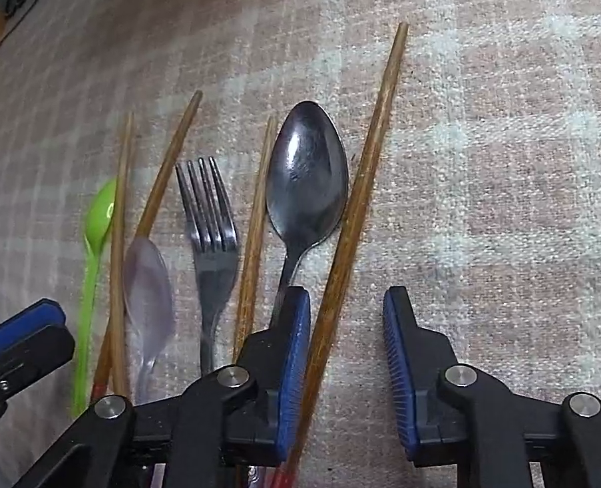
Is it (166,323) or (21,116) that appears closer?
(166,323)

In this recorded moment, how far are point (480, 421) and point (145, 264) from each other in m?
0.166

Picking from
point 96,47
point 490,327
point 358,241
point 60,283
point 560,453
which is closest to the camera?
point 560,453

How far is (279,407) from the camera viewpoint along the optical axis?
3.11 inches

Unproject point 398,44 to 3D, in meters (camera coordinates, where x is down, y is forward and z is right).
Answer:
(-0.075, 0.139, 0.036)

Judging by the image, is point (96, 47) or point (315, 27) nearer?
point (315, 27)

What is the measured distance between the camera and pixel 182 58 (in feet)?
0.666

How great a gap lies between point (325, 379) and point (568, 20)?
160 millimetres

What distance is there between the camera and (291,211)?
5.65 inches

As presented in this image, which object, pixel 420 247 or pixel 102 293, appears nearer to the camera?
pixel 420 247

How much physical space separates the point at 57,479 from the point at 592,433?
0.098 m

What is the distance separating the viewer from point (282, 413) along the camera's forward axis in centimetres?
7.8

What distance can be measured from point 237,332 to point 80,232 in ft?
0.449

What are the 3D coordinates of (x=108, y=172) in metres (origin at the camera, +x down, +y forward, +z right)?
(-0.038, 0.220, -0.114)

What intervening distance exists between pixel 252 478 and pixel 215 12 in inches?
9.03

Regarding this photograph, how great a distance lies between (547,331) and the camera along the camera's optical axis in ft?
0.351

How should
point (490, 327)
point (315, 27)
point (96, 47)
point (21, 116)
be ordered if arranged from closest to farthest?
point (490, 327), point (315, 27), point (96, 47), point (21, 116)

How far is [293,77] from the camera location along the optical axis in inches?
6.47

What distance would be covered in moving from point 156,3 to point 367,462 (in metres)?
0.283

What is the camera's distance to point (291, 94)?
16.3cm

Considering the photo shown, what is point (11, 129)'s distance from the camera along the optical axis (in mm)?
328

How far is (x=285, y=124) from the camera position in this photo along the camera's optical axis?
14.4 cm

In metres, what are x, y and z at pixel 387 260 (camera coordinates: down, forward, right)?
(0.006, 0.135, 0.029)
